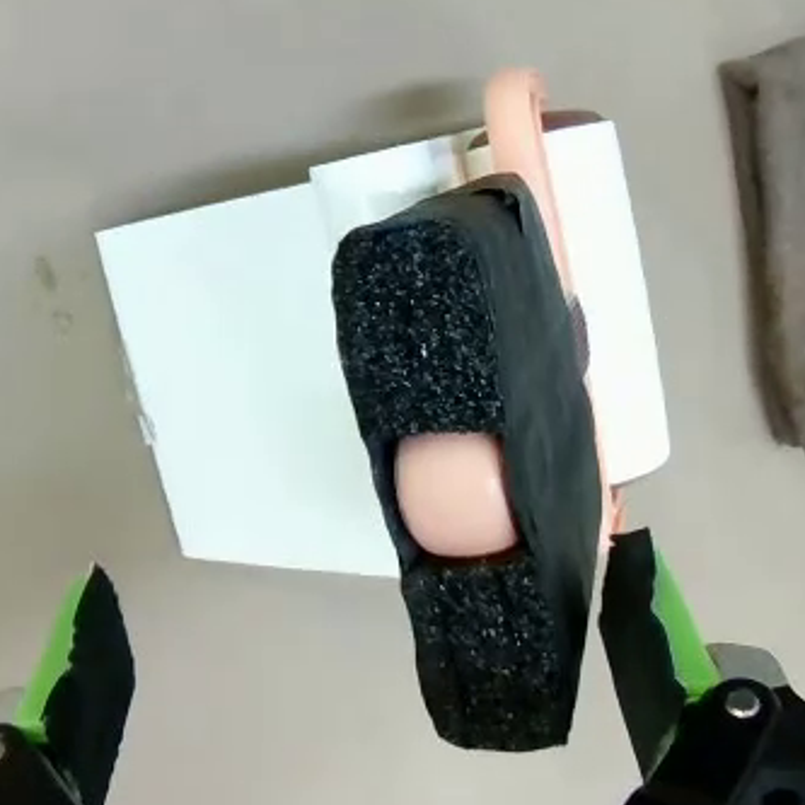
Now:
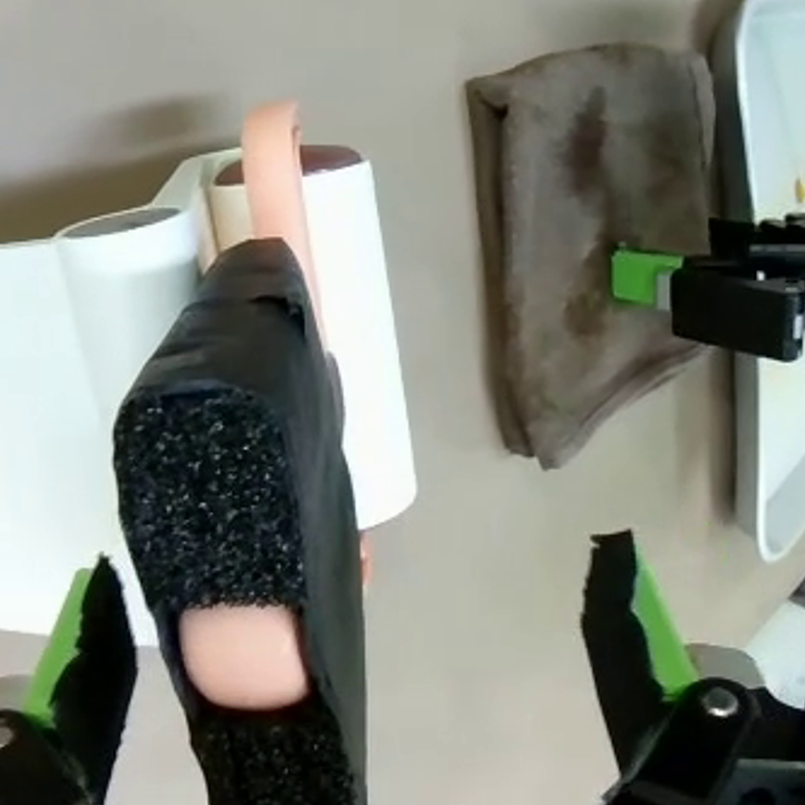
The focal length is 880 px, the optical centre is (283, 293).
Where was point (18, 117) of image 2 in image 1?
[288, 97]
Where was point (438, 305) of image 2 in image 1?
[700, 286]
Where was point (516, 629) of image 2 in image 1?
[776, 633]
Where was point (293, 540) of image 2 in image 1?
[491, 364]
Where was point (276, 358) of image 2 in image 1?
[482, 218]
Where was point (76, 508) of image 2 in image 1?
[331, 436]
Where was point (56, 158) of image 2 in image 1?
[325, 134]
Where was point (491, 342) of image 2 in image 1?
[755, 326]
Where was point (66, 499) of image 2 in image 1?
[322, 427]
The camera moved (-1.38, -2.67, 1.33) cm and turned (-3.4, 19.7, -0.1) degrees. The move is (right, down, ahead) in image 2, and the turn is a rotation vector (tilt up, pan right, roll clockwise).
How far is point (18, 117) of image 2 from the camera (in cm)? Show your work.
In image 1: (288, 97)
Lens distortion: too large to triangulate
Depth by eye: about 23.2 cm
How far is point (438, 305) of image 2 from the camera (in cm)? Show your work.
In image 1: (700, 286)
Lens distortion: too large to triangulate
Depth by eye: about 32.9 cm
